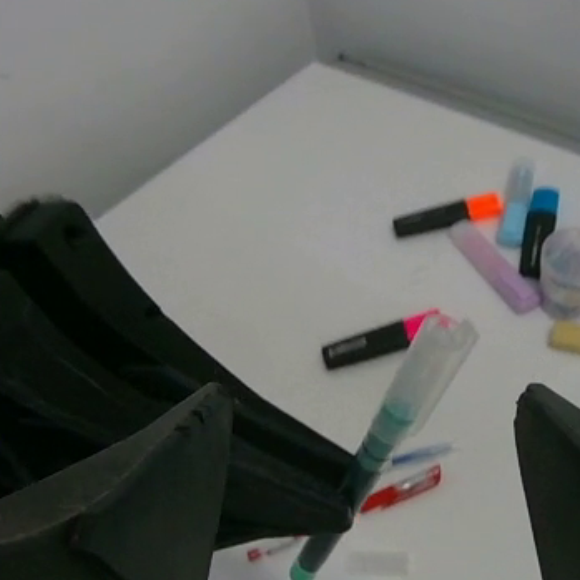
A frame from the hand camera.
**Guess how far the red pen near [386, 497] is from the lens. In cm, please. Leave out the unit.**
46.6

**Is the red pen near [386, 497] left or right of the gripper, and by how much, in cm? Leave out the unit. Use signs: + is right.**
0.6

